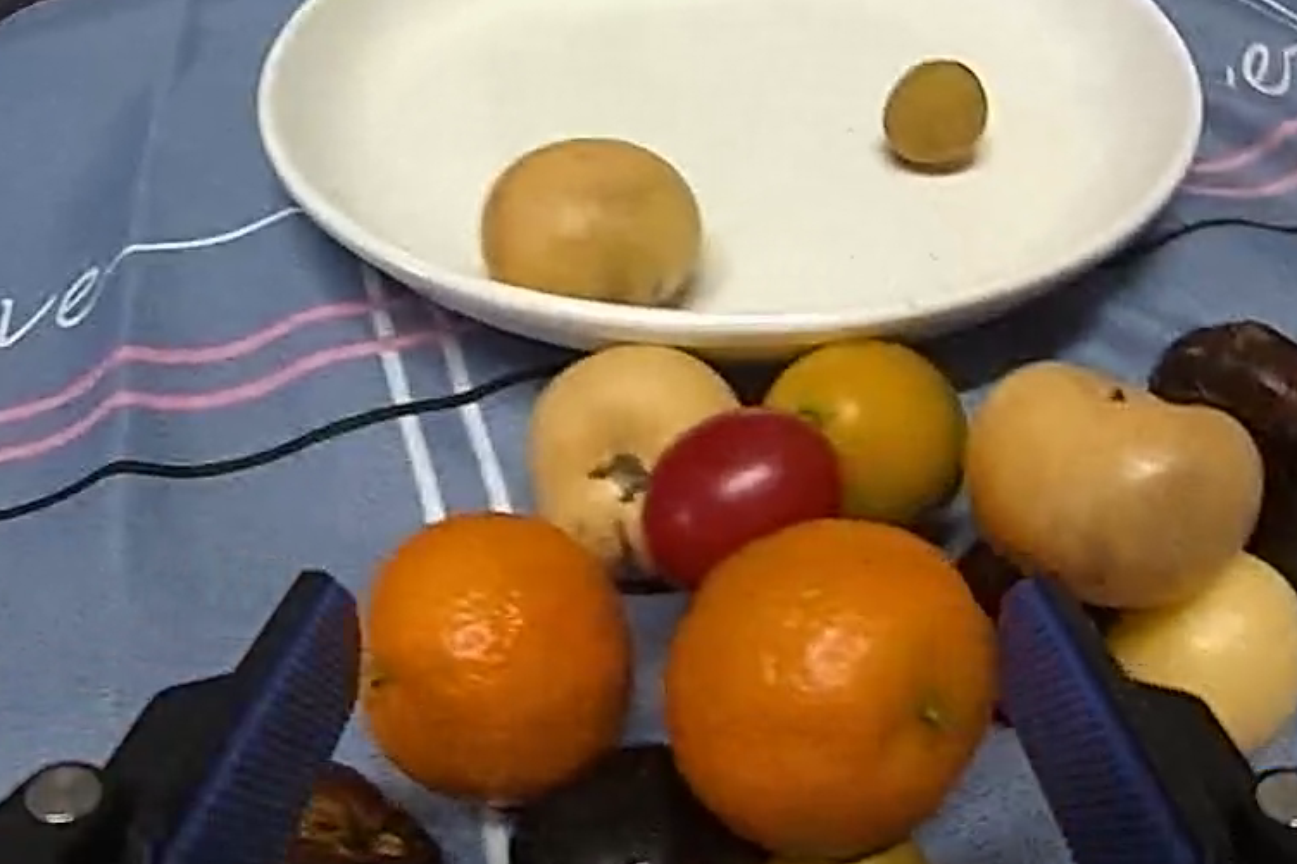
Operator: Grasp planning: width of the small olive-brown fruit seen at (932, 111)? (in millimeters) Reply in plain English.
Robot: The real width of the small olive-brown fruit seen at (932, 111) is roughly 27 millimeters.
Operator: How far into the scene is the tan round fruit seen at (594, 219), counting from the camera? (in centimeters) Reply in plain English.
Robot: The tan round fruit seen at (594, 219) lies at roughly 21.0 centimeters from the camera.
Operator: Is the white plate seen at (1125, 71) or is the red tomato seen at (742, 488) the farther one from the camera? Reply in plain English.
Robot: Between the white plate seen at (1125, 71) and the red tomato seen at (742, 488), the object deeper in the scene is the white plate.
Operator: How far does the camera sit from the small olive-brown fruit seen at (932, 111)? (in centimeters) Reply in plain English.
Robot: From the viewpoint of this photo, the small olive-brown fruit seen at (932, 111) is 25.3 centimeters away.
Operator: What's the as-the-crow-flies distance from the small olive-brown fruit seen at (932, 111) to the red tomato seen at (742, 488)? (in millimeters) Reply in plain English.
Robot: Measured point to point, the small olive-brown fruit seen at (932, 111) and the red tomato seen at (742, 488) are 136 millimeters apart.
